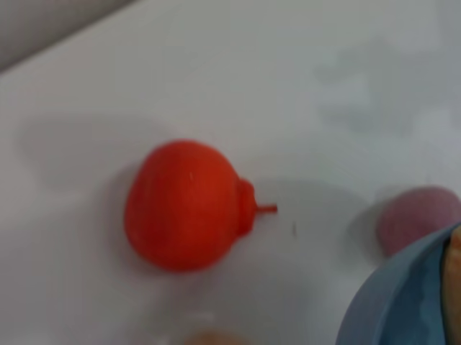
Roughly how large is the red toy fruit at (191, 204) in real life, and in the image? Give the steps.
Actual size ≈ 7.7 cm
Opposite edges: (142, 256), (230, 164)
Size in pixels = √((230 - 142)² + (256 - 164)²) = 127 px
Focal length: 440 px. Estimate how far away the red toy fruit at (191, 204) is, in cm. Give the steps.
Distance = focal length · actual size / size in pixels = 440 · 7.7 / 127 = 26.7 cm
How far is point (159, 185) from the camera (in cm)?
25.1
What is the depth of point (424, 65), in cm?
38.0
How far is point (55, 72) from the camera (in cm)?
32.3
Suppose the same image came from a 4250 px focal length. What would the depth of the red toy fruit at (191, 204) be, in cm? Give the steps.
Distance = focal length · actual size / size in pixels = 4250 · 7.7 / 127 = 257.7 cm
